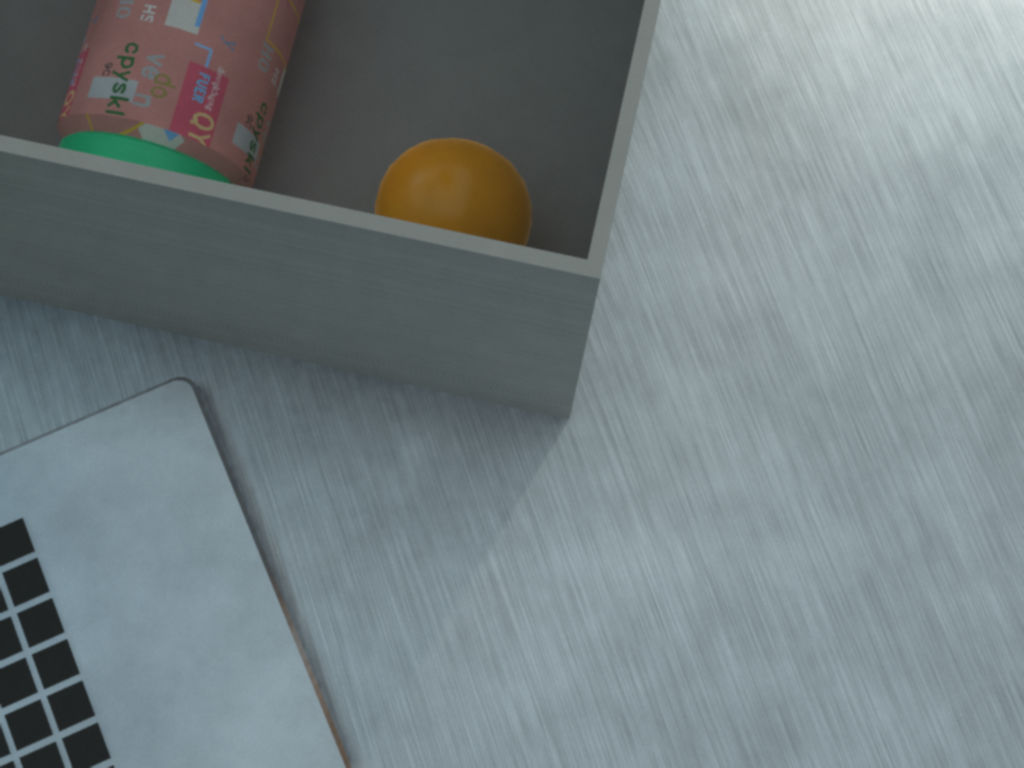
camera range to the jar at pixel [181, 84]: 506 mm
depth of the surface at [432, 3]: 602 mm
the surface at [113, 0] depth (from camera): 518 mm
straight-line distance the surface at [984, 430] to the jar at pixel [181, 84]: 382 mm
the surface at [984, 430] distance to camera: 560 mm
the surface at [5, 552] observed depth: 538 mm
distance from the surface at [432, 3] to the surface at [759, 755]: 381 mm
